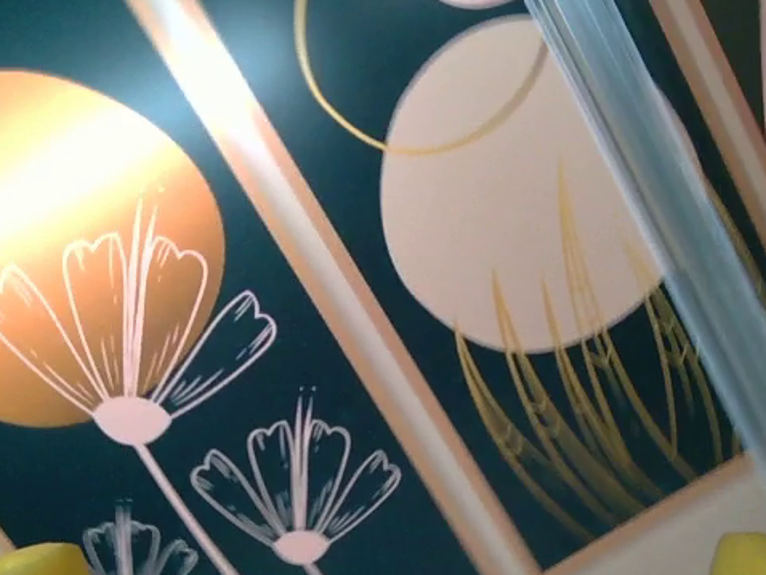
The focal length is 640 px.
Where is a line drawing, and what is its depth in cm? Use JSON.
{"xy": [295, 502], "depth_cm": 52.2}
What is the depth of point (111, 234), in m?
0.472
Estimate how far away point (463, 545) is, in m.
0.538
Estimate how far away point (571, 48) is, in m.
0.465
